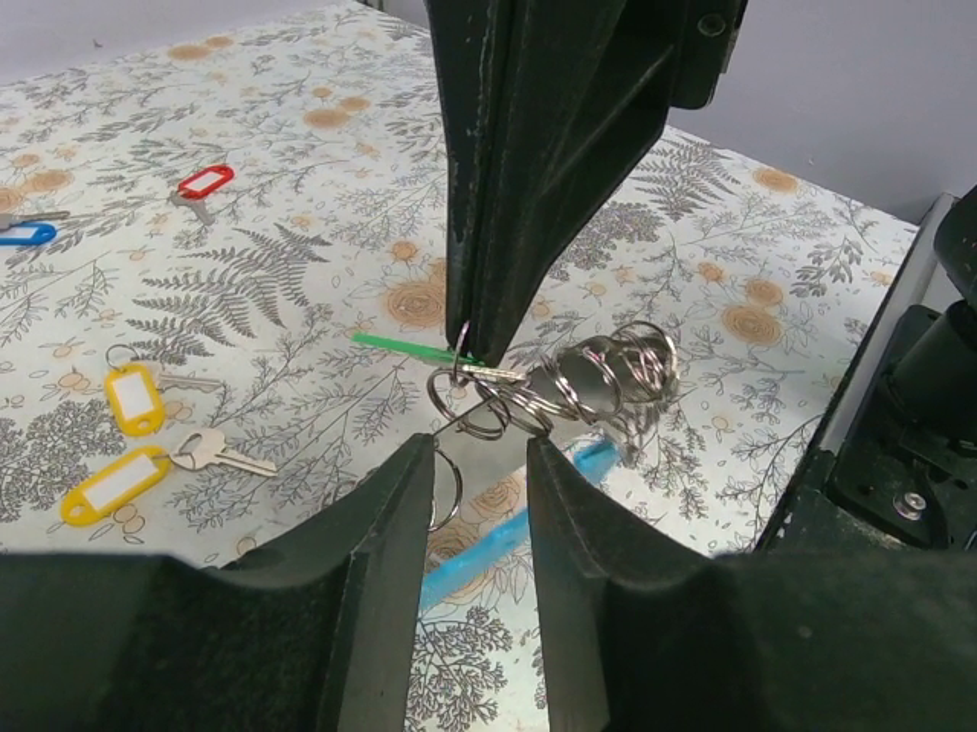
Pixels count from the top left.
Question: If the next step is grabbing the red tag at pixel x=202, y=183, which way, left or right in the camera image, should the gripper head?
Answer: left

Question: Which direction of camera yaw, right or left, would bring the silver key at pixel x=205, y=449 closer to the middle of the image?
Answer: left

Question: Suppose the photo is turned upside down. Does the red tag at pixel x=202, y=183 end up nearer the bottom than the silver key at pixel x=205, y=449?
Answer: yes

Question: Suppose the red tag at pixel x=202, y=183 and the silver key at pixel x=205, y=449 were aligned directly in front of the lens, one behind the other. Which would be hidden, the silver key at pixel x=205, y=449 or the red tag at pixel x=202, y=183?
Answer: the red tag

